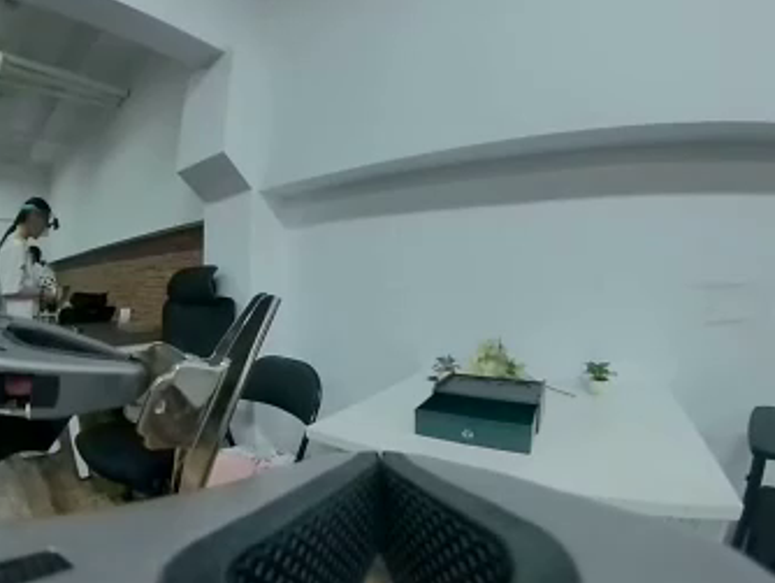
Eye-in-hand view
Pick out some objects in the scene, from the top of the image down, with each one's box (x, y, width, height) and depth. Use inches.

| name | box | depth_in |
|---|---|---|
| black office chair | [77, 265, 160, 232] | 57.7 |
| black chair | [160, 265, 77, 90] | 57.9 |
| black office chair | [239, 355, 84, 107] | 47.0 |
| small potted plant | [585, 360, 30, 35] | 34.0 |
| dark green box | [415, 374, 128, 79] | 27.9 |

